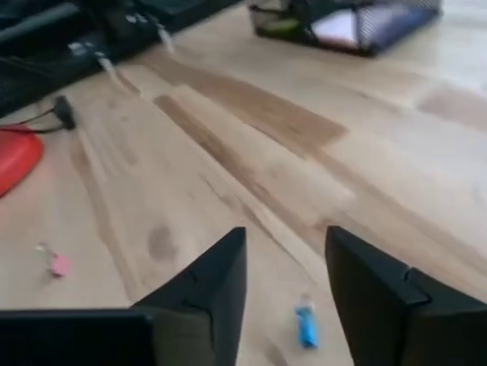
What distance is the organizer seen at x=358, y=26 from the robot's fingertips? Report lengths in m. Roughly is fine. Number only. 0.27
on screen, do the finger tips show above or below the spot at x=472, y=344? above
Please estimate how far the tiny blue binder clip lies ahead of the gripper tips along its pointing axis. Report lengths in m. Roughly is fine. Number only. 0.02
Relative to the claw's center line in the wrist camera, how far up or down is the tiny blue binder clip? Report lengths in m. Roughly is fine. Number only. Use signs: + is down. 0.05
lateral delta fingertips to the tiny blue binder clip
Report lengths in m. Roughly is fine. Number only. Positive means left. -0.01
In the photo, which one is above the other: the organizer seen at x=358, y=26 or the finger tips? the organizer seen at x=358, y=26
